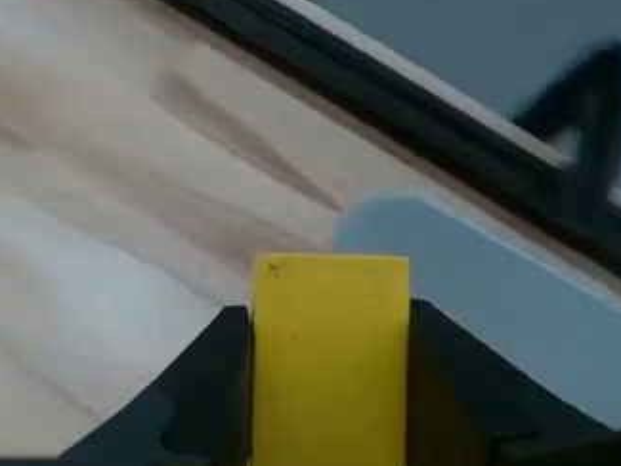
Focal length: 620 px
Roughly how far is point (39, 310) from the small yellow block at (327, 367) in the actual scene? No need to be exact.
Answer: The vector from point (39, 310) to the small yellow block at (327, 367) has a length of 177 mm.
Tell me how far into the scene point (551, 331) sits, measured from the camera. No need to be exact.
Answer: From the viewpoint of this photo, point (551, 331) is 225 mm away.
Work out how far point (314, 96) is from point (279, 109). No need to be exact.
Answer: Taking depth into account, point (314, 96) and point (279, 109) are 19 mm apart.
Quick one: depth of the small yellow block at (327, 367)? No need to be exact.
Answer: The range from the camera to the small yellow block at (327, 367) is 97 mm.
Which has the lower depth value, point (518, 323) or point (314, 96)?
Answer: Of the two, point (518, 323) and point (314, 96), the one nearest the camera is point (518, 323).
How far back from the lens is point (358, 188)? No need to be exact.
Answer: The range from the camera to point (358, 188) is 286 mm.
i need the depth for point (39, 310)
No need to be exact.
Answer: From where the picture was taken, point (39, 310) is about 235 mm away.
